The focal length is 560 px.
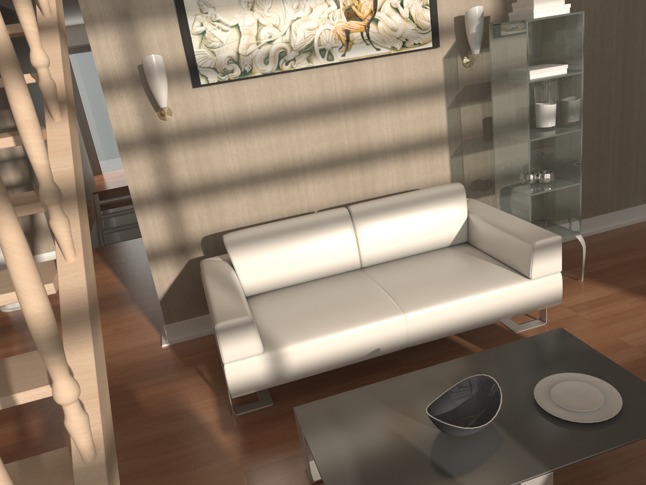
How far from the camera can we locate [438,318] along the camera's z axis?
2740 mm

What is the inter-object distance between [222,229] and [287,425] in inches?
52.5

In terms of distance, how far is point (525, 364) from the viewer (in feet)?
7.57

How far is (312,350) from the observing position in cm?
260

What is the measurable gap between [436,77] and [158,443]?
265cm

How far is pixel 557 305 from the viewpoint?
10.8 ft

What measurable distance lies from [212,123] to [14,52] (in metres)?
1.93

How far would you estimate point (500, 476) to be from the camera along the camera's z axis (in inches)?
69.7

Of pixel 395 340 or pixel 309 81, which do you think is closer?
pixel 395 340

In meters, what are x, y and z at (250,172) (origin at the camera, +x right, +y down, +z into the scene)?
(-0.44, -0.43, 3.40)

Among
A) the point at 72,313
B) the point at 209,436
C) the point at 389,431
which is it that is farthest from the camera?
the point at 209,436

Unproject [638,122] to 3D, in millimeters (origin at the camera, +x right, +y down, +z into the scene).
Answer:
(2305, -873, 4084)

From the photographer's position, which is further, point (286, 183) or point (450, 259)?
point (286, 183)

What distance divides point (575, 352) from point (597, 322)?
2.85ft

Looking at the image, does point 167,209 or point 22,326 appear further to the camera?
point 22,326

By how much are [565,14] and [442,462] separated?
242cm

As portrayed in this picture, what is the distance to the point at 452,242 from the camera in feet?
11.0

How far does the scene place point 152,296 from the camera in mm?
4306

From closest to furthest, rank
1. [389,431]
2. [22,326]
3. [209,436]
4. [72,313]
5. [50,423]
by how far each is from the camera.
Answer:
[72,313]
[389,431]
[209,436]
[50,423]
[22,326]

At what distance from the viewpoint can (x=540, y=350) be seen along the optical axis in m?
2.38

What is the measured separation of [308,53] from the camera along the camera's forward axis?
3.27m

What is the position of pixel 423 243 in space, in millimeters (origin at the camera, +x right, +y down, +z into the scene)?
(593, 6, 3295)

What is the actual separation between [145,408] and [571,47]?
305cm
